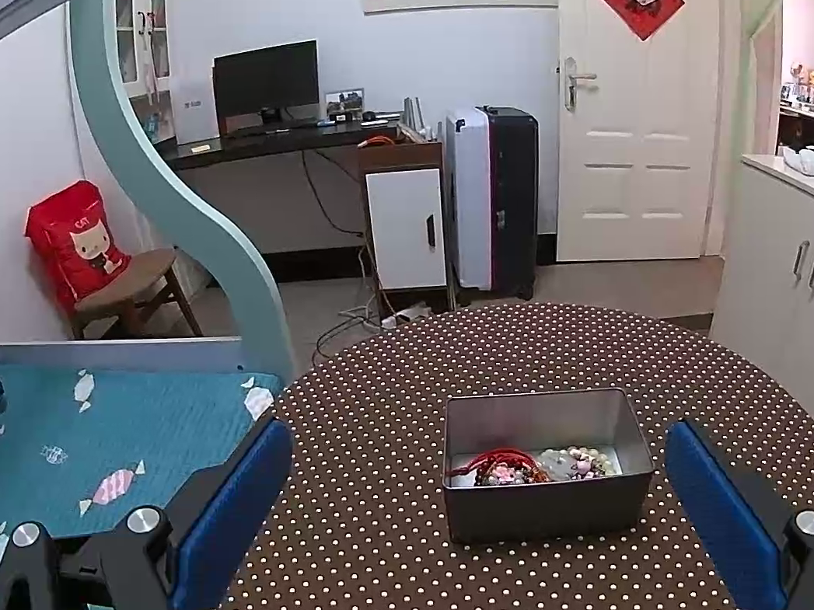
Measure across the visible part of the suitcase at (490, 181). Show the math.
Physical size ~ 76.2 cm
Edge pixels: (490, 106), (490, 291)
Size in pixels = 291 - 106 = 185 px
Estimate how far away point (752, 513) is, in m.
0.070
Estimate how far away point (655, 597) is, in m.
0.256
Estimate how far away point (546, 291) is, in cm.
216.0
